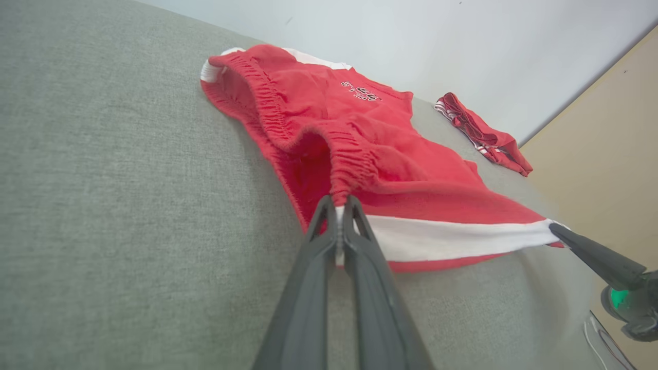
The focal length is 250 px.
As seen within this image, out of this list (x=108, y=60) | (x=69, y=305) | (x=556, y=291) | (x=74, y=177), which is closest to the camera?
(x=69, y=305)

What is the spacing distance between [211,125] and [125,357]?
14.4 cm

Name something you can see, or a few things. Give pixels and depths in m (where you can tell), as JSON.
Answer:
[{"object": "elastic waistband", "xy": [339, 203]}, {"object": "shorts", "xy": [390, 154]}, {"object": "red garment", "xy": [483, 135], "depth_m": 0.448}]

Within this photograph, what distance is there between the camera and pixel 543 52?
808 mm

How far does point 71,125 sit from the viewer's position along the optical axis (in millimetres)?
133

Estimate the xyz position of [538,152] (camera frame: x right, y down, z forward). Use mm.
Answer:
(908, -185, 1054)

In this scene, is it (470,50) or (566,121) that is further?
(566,121)

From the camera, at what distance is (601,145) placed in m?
0.859

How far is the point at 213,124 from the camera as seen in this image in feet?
0.593

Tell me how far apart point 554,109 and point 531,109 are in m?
0.157

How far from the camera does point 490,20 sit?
0.663 m

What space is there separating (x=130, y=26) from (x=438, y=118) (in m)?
0.471

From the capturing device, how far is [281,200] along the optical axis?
0.563 feet

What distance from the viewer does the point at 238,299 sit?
0.126 metres

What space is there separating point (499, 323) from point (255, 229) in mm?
226

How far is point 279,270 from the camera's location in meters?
0.144

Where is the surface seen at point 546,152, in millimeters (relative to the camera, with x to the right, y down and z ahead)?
(920, -178, 1024)

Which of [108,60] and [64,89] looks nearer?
[64,89]
